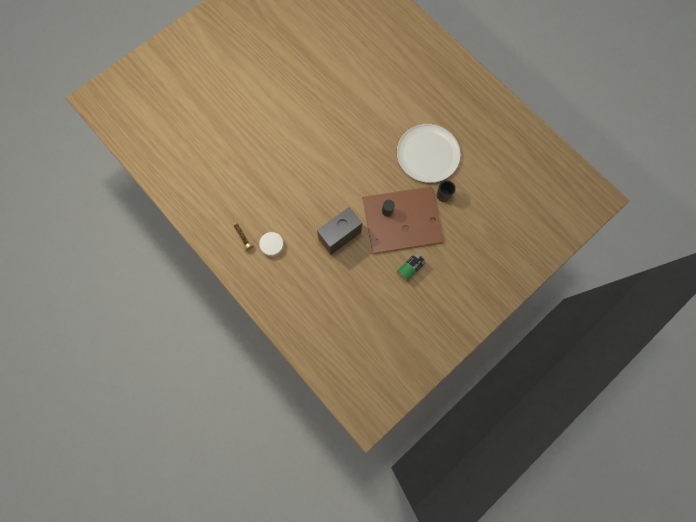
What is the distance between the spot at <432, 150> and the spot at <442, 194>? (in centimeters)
13.8cm

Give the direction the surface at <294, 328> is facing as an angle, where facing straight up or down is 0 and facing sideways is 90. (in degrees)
0 deg

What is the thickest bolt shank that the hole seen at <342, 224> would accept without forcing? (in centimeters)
2.4cm

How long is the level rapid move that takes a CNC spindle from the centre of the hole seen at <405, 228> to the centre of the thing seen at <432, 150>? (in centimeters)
20.1cm

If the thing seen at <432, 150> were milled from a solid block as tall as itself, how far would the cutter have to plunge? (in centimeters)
0.8cm

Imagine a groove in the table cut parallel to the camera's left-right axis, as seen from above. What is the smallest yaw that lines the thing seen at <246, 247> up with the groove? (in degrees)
58 deg

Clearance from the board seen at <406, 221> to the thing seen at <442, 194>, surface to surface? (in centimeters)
0.8cm

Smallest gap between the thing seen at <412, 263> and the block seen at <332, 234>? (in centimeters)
12.3cm

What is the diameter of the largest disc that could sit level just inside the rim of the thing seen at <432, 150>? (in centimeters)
15.0cm

